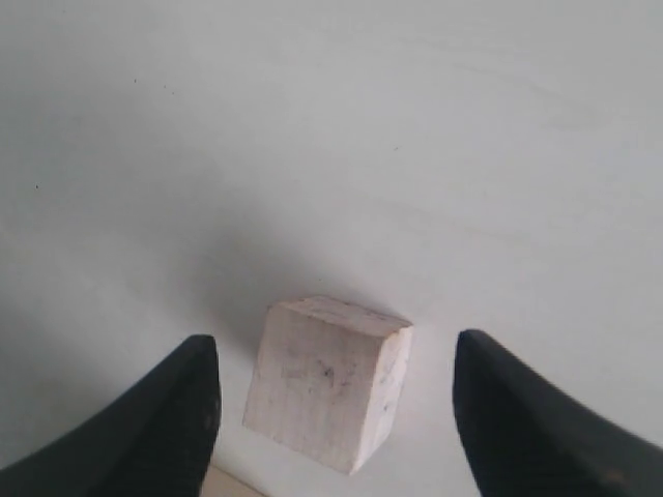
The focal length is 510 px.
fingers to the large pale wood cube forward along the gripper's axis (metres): 0.029
